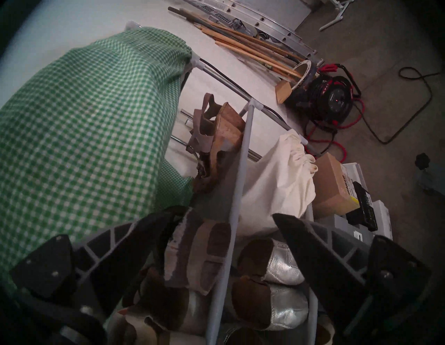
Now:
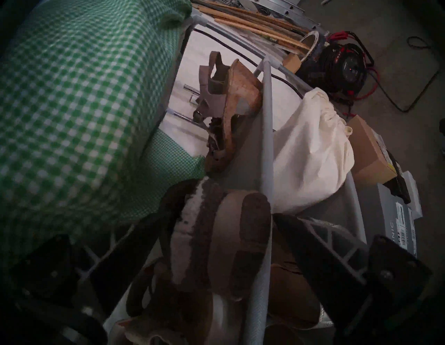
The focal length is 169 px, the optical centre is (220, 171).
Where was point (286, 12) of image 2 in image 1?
[284, 39]
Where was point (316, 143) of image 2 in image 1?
[283, 179]
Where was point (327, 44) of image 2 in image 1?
[317, 74]
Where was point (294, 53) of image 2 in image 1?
[286, 80]
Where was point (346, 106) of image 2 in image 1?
[330, 134]
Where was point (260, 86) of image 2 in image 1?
[242, 128]
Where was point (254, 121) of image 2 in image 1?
[235, 157]
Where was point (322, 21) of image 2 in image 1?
[318, 48]
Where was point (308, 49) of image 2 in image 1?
[300, 77]
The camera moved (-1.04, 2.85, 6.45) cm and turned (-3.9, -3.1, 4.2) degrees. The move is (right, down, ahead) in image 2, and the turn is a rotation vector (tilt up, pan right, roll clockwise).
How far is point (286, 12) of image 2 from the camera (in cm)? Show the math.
Match in image 1: (284, 39)
Lens distortion: too large to triangulate
Estimated depth: about 128.9 cm
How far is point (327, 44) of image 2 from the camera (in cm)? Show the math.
Match in image 1: (317, 74)
Lens distortion: too large to triangulate
Estimated depth: about 94.8 cm
